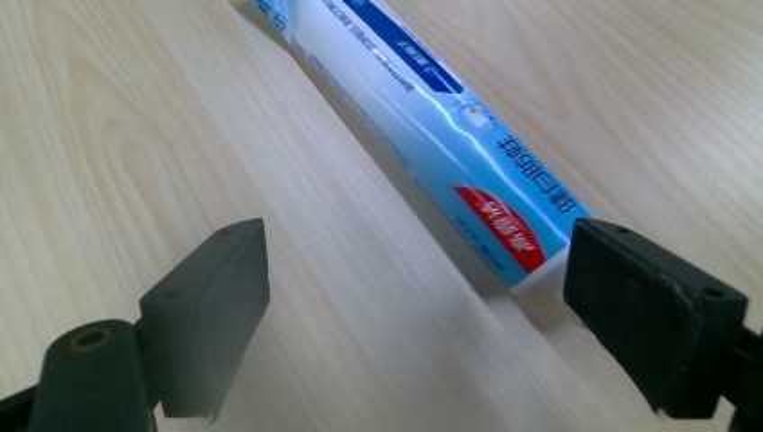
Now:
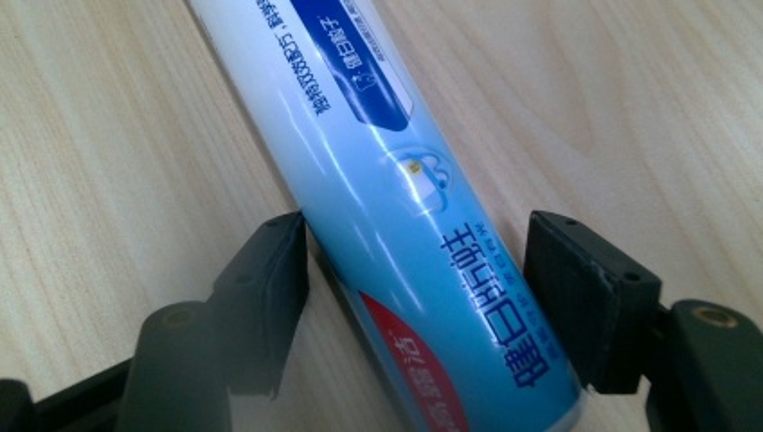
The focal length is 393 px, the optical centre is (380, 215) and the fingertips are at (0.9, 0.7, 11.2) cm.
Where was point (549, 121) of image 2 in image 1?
[537, 103]
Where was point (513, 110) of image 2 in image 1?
[513, 98]
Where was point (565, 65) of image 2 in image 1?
[541, 69]
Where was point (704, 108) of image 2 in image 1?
[635, 87]
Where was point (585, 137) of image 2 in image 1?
[562, 110]
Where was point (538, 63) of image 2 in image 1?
[523, 69]
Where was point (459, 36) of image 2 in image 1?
[470, 58]
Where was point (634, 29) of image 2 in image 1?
[579, 45]
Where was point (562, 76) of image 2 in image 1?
[540, 76]
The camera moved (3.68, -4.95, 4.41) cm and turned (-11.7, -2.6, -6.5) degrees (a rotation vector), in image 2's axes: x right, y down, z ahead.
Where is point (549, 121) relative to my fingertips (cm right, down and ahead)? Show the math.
Same point in image 1: (537, 103)
Lens distortion: small
With the camera's turn undone = (537, 103) rotated by (11.7, 2.6, 6.5) degrees = (590, 28)
Shift in y = 28 - 121 = -93 px
Pixels from centre = 28 - 215 = -187 px
Depth = (focal length * move down - pixels from centre * move ahead) / shift = (393 * (-4.95) - (-187) * 4.41) / (-93) = (-1945.35 - (-824.67)) / (-93) = -1120.68 / (-93) = 12.1 cm
Right of the camera = (x - centre x) * depth / focal length = (549 - 380) * 12.1 / 393 = 5.2 cm
Down from the camera = (y - centre y) * depth / focal length = (121 - 215) * 12.1 / 393 = -2.9 cm
From the fingertips = (right, down, depth) - fingertips = (5.2, -2.9, 12.1) - (0.9, 0.7, 11.2) = (4.3, -3.6, 0.9) cm
Between the fingers? no
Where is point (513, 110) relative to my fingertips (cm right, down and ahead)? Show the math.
Same point in image 1: (513, 98)
Lens distortion: small
With the camera's turn undone = (513, 98) rotated by (11.7, 2.6, 6.5) degrees = (564, 20)
Shift in y = 20 - 110 = -90 px
Pixels from centre = 20 - 215 = -195 px
Depth = (focal length * move down - pixels from centre * move ahead) / shift = (393 * (-4.95) - (-195) * 4.41) / (-90) = (-1945.35 - (-859.95)) / (-90) = -1085.4 / (-90) = 12.1 cm
Right of the camera = (x - centre x) * depth / focal length = (513 - 380) * 12.1 / 393 = 4.1 cm
Down from the camera = (y - centre y) * depth / focal length = (110 - 215) * 12.1 / 393 = -3.2 cm
From the fingertips = (right, down, depth) - fingertips = (4.1, -3.2, 12.1) - (0.9, 0.7, 11.2) = (3.2, -3.9, 0.9) cm
Between the fingers? no
